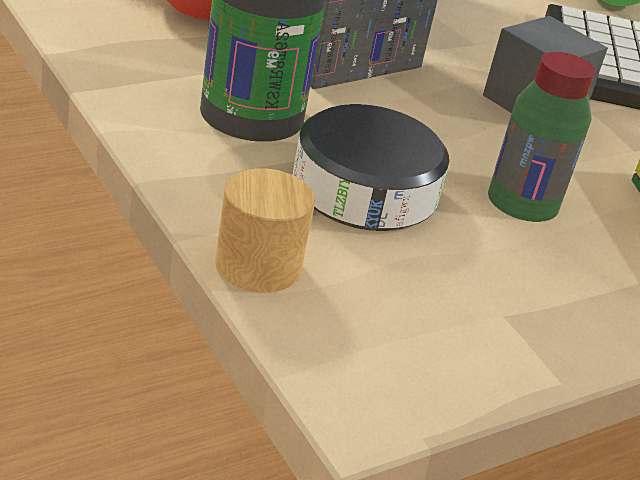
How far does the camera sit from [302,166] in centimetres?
59.6

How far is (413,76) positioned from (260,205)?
0.27m

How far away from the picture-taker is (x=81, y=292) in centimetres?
154.1

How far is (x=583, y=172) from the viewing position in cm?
68.4

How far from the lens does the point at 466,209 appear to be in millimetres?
627

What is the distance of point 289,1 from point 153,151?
0.12 m

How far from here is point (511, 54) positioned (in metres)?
0.72

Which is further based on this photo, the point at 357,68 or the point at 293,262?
the point at 357,68

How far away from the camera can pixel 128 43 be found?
0.72 m

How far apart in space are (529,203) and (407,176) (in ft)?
0.28

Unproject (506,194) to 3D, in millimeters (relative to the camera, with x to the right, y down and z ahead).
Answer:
(107, -26, 625)

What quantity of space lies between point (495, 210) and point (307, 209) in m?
0.15

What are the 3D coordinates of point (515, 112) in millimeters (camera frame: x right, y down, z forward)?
(109, -71, 607)

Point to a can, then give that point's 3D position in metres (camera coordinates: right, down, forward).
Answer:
(371,166), at (0.028, -0.039, 0.581)

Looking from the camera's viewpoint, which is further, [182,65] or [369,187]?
[182,65]

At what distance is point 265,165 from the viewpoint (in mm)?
630

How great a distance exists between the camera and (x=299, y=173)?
1.970 ft

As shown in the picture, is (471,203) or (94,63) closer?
(471,203)
